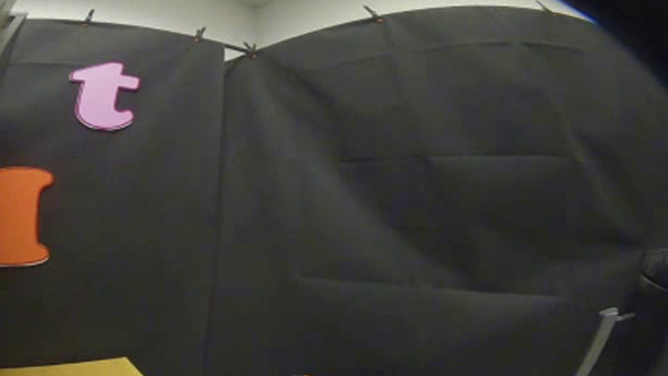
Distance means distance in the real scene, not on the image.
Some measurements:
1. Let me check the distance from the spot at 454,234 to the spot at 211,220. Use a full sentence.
The actual distance between the spot at 454,234 and the spot at 211,220 is close to 711mm.
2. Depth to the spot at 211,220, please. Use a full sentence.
As far as I can tell, the spot at 211,220 is 1049mm from the camera.
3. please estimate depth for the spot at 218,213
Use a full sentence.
The spot at 218,213 sits 1077mm from the camera.
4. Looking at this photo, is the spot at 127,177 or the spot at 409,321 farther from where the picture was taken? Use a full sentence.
Between the spot at 127,177 and the spot at 409,321, the more distant from the lens is the spot at 127,177.
